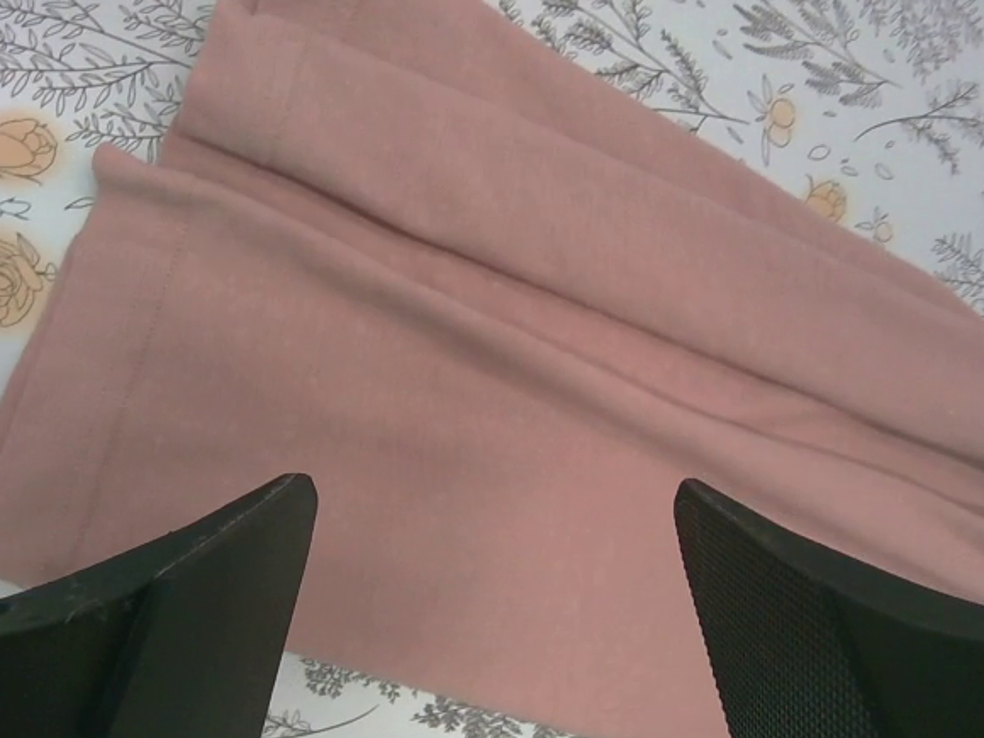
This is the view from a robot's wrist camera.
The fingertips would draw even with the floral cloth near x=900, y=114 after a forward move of 18 cm.
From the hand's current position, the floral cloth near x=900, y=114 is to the right.
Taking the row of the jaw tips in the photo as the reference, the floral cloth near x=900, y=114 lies above it.
